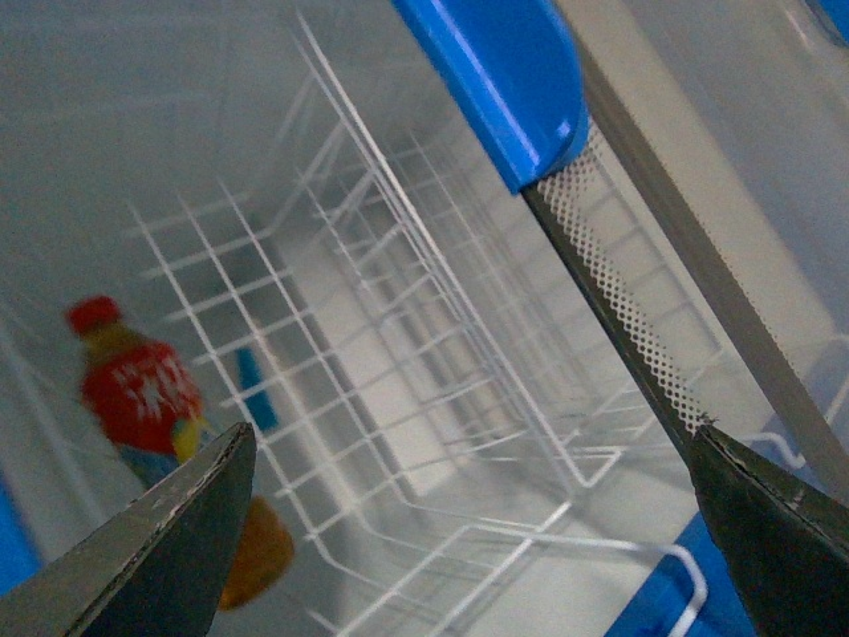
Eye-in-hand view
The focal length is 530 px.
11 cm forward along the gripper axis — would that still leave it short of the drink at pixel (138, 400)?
Yes.

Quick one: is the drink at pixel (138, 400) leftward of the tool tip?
Yes.

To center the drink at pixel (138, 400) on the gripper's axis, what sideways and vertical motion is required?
19.2 cm left / 14.0 cm down.

